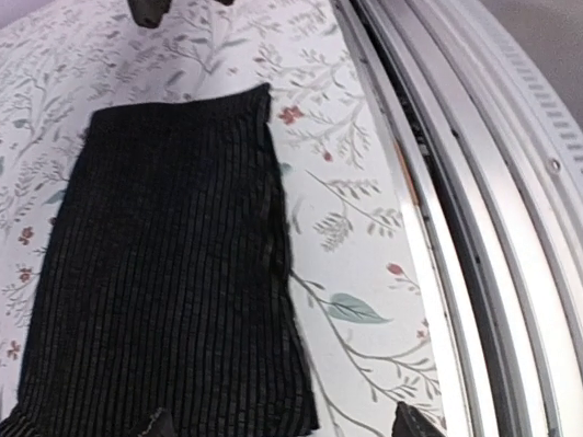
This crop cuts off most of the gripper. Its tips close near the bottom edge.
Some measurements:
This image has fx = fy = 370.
How much does the wrist need to advance for the fingertips to be even with the cloth located at (162, 309)? Use cm. Round it.
Answer:
10 cm ahead.
Do I correct left or right to get aligned with the cloth located at (162, 309)?
Answer:
Left, that's it.
